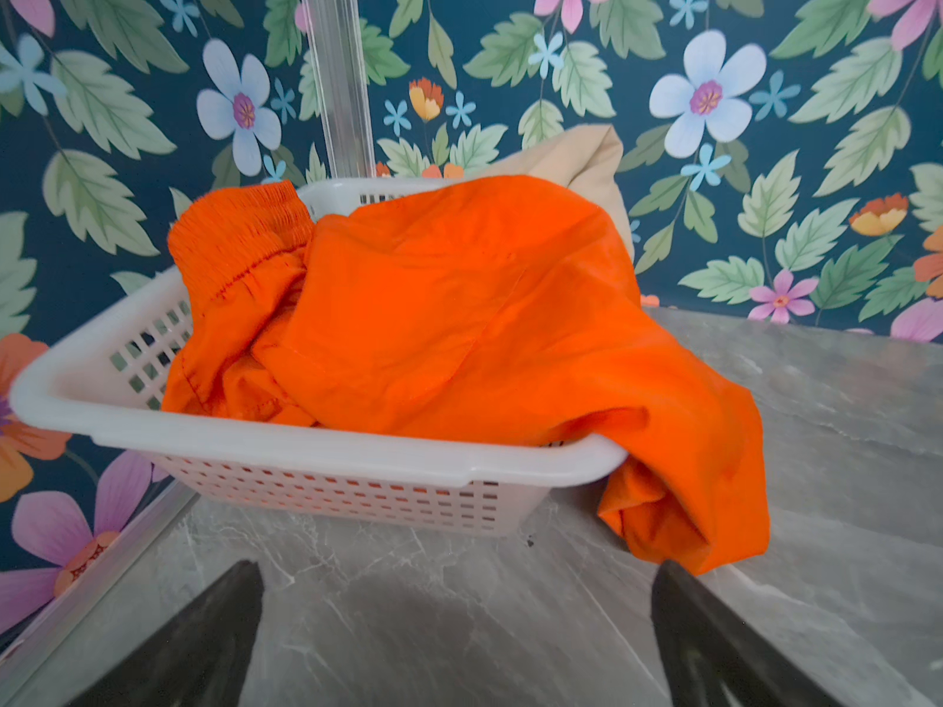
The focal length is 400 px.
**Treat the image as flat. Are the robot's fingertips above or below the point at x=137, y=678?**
above

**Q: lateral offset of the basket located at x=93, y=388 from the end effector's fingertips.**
173 mm to the left

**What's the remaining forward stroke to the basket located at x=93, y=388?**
104 mm

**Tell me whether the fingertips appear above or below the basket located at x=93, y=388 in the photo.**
below

